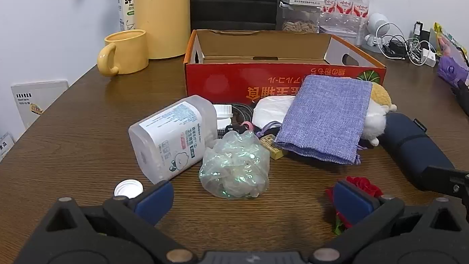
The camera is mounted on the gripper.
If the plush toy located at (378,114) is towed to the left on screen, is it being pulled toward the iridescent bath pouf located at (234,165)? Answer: yes
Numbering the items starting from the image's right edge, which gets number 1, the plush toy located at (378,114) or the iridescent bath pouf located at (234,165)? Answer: the plush toy
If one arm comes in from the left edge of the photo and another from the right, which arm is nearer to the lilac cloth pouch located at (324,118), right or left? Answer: right
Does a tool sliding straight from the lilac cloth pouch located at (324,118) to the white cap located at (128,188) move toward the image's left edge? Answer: yes
